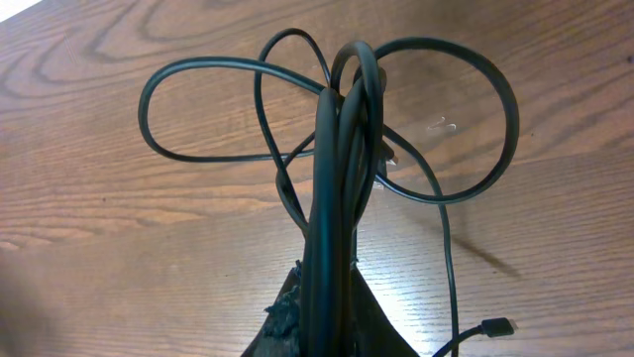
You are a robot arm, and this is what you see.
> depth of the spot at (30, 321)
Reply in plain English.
The estimated depth of the spot at (30, 321) from the camera is 48.1 cm.
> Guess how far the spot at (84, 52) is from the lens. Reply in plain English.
The camera is separated from the spot at (84, 52) by 43.7 cm.
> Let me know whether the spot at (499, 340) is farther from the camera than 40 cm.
No
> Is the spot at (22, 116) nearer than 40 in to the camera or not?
Yes
